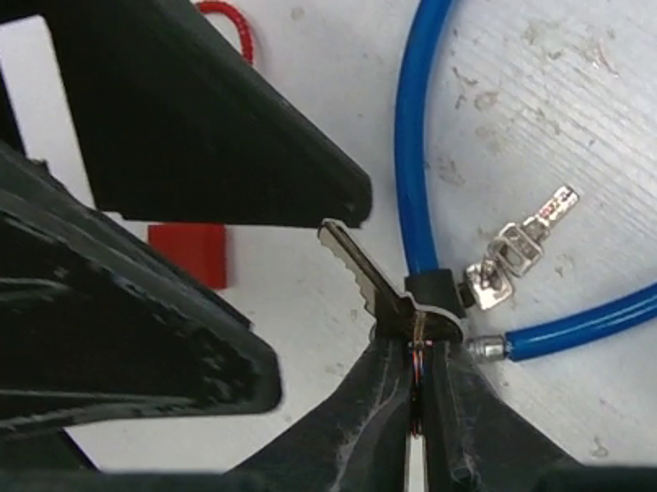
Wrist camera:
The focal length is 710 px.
Q1. Are the camera and point [595, 123] less than 4in apart? Write 1 for yes and 0 for no.
A1. 0

Q2. Are the camera and point [225, 346] less than 3in apart? Write 1 for yes and 0 for no.
A2. 0

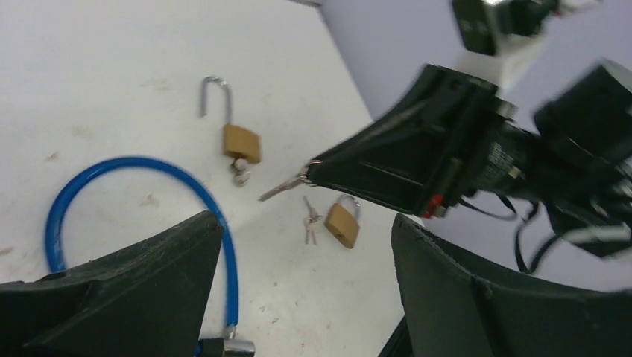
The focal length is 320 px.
Q3. Are the camera and point [48, 167] less than 22in apart? Write 1 for yes and 0 for no.
A3. 1

Q4. Are the camera and point [199, 52] less than 40in apart? Write 1 for yes and 0 for no.
A4. 1

